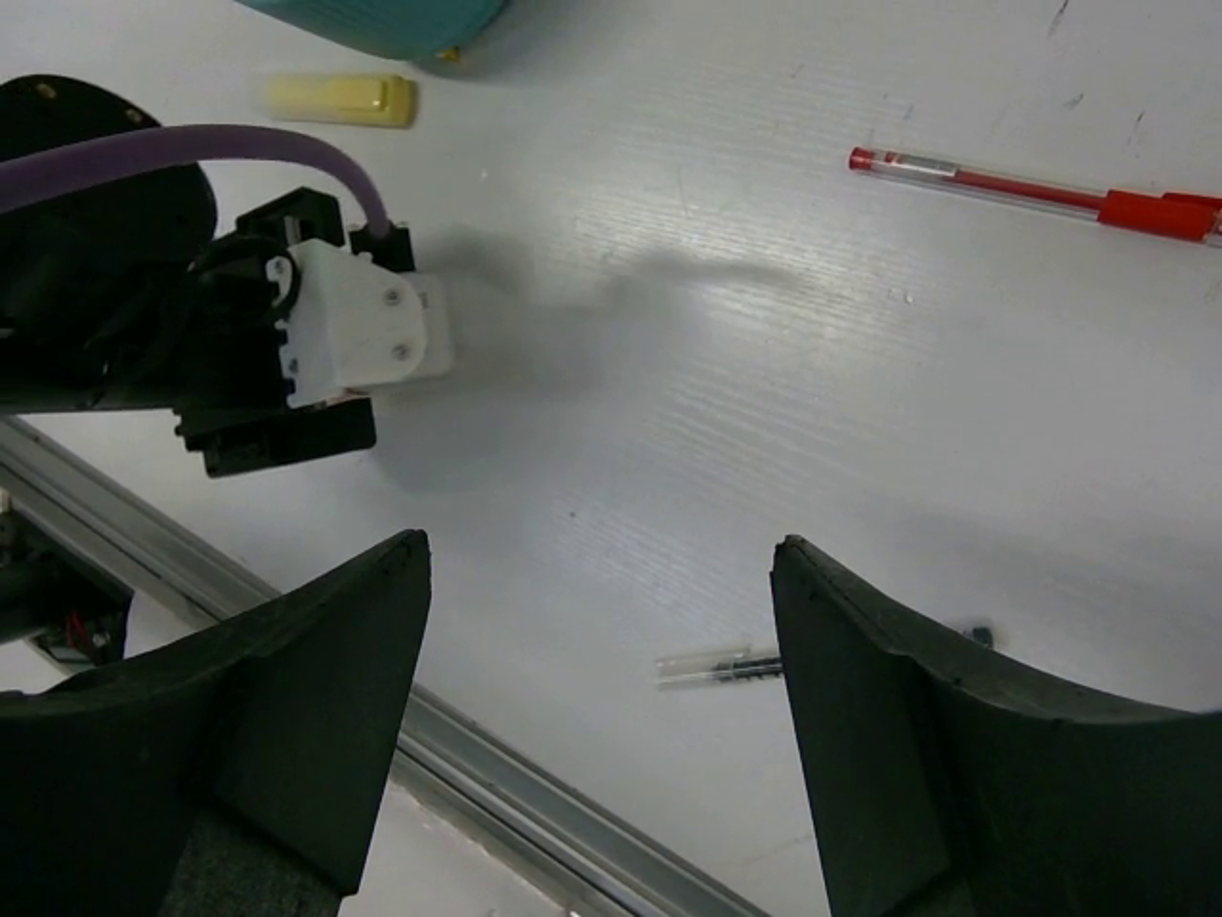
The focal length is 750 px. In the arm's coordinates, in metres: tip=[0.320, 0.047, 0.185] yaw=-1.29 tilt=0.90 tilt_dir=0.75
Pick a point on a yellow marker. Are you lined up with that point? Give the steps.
Yellow marker: pixel (379, 100)
Going straight down, the gripper lands at: (825, 465)
Offset right in the picture ≈ -0.222 m
Offset up in the picture ≈ 0.172 m
Picture right, in the arm's axes = (cos(yaw), sin(yaw)) = (cos(-1.29), sin(-1.29)) = (0.277, -0.961)
Picture up, in the arm's axes = (-sin(yaw), cos(yaw)) = (0.961, 0.277)
Move = offset right * picture right + offset up * picture up = -0.222 * (0.277, -0.961) + 0.172 * (0.961, 0.277) = (0.104, 0.261) m
New position = tip + move = (0.320, 0.047) + (0.104, 0.261) = (0.424, 0.308) m
Distance to move = sqrt(0.104^2 + 0.261^2) = 0.281 m
Lined up (within 0.02 m)? 0.281 >= 0.02, so no
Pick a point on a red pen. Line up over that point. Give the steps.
Red pen: pixel (1190, 218)
Going straight down, the gripper lands at: (825, 465)
Offset right in the picture ≈ 0.111 m
Offset up in the picture ≈ 0.083 m
Picture right, in the arm's axes = (cos(yaw), sin(yaw)) = (cos(-1.29), sin(-1.29)) = (0.277, -0.961)
Picture up, in the arm's axes = (-sin(yaw), cos(yaw)) = (0.961, 0.277)
Move = offset right * picture right + offset up * picture up = 0.111 * (0.277, -0.961) + 0.083 * (0.961, 0.277) = (0.111, -0.084) m
New position = tip + move = (0.320, 0.047) + (0.111, -0.084) = (0.431, -0.037) m
Distance to move = sqrt(0.111^2 + (-0.084)^2) = 0.139 m
Lined up before the move (within 0.02 m)? 0.139 >= 0.02, so no
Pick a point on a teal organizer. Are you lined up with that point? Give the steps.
Teal organizer: pixel (401, 29)
Going straight down, the gripper lands at: (825, 465)
Offset right in the picture ≈ -0.170 m
Offset up in the picture ≈ 0.181 m
Picture right, in the arm's axes = (cos(yaw), sin(yaw)) = (cos(-1.29), sin(-1.29)) = (0.277, -0.961)
Picture up, in the arm's axes = (-sin(yaw), cos(yaw)) = (0.961, 0.277)
Move = offset right * picture right + offset up * picture up = -0.170 * (0.277, -0.961) + 0.181 * (0.961, 0.277) = (0.127, 0.214) m
New position = tip + move = (0.320, 0.047) + (0.127, 0.214) = (0.447, 0.261) m
Distance to move = sqrt(0.127^2 + 0.214^2) = 0.249 m
Lined up (within 0.02 m)? 0.249 >= 0.02, so no
